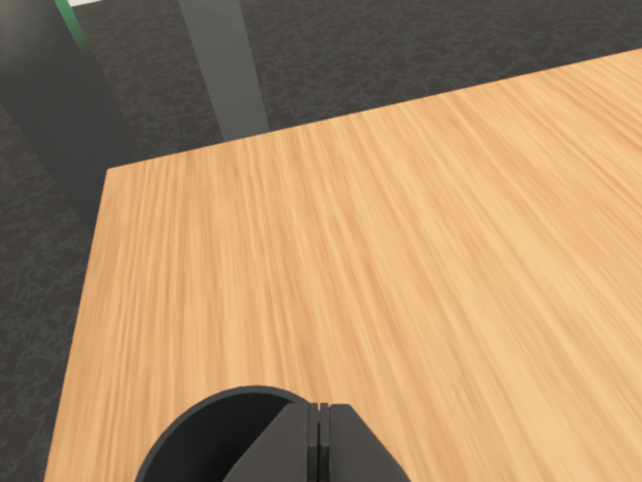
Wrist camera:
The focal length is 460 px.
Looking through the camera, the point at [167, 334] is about 336 mm away.
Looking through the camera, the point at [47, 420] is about 1284 mm away.
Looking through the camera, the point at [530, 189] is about 393 mm away.
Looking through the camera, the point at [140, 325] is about 344 mm away.
